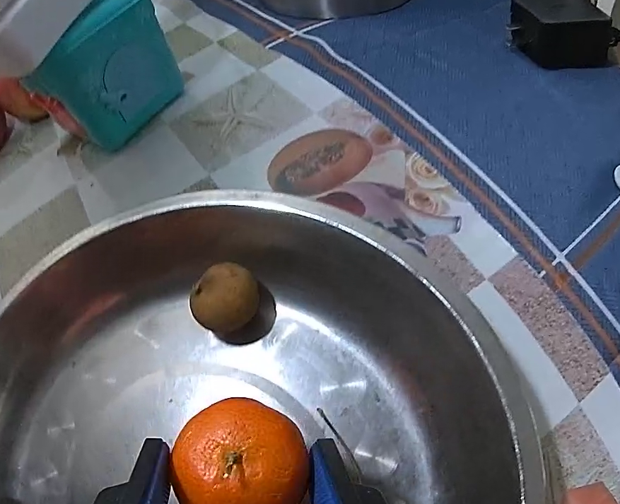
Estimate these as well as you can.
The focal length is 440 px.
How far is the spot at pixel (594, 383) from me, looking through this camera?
The spot at pixel (594, 383) appears at a camera distance of 5.5 in.
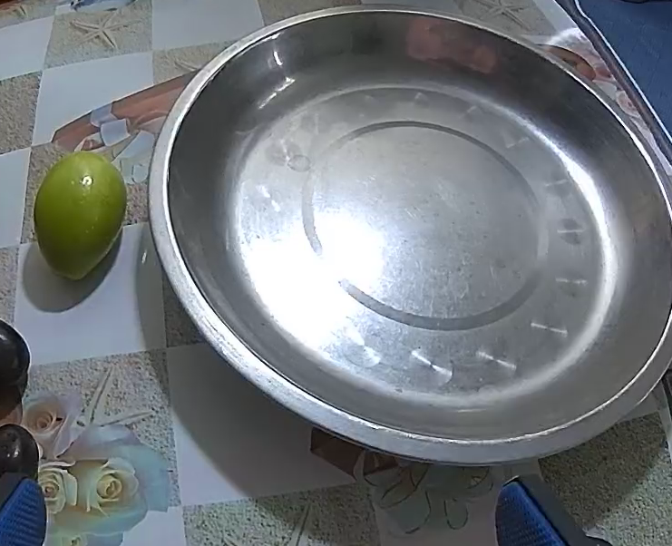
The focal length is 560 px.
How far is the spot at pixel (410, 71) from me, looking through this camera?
The spot at pixel (410, 71) appears at a camera distance of 11.5 in.
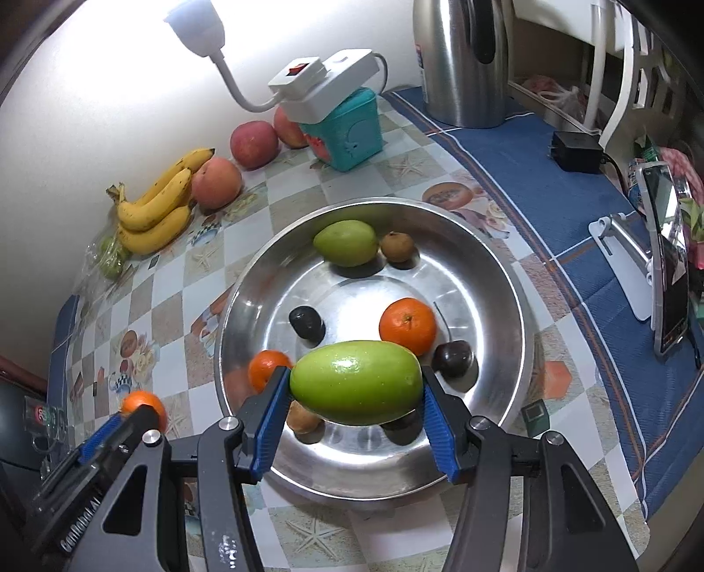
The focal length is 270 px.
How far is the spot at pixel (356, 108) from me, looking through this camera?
The spot at pixel (356, 108) appears at a camera distance of 9.0 in.
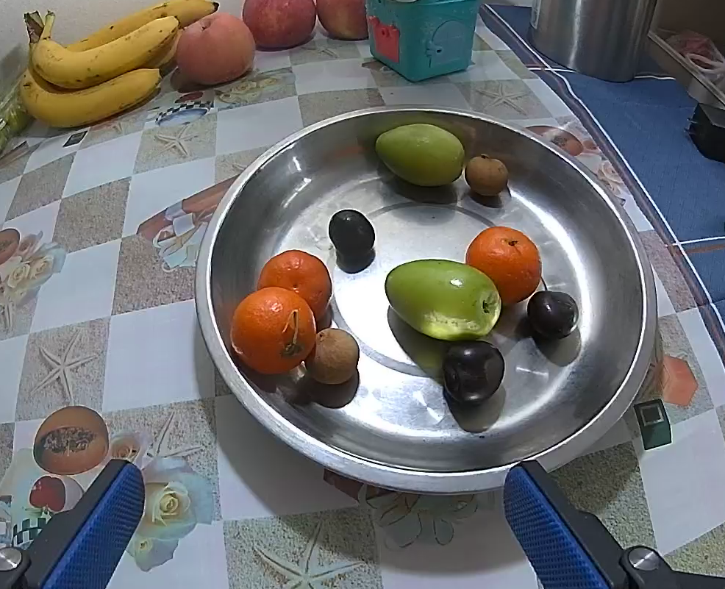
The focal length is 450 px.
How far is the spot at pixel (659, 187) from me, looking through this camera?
The spot at pixel (659, 187) appears at a camera distance of 11.4 in.
